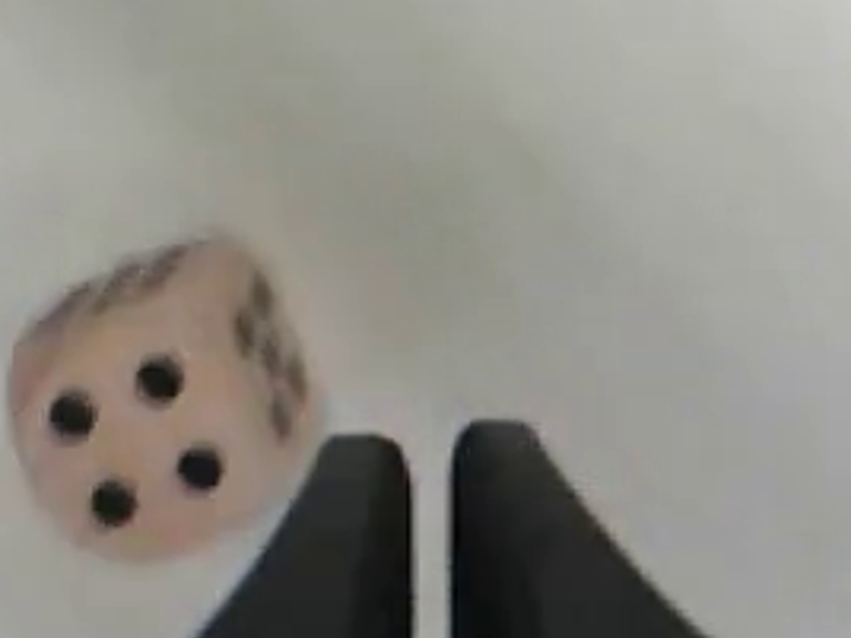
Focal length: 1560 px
width (the die) (cm) ... 4
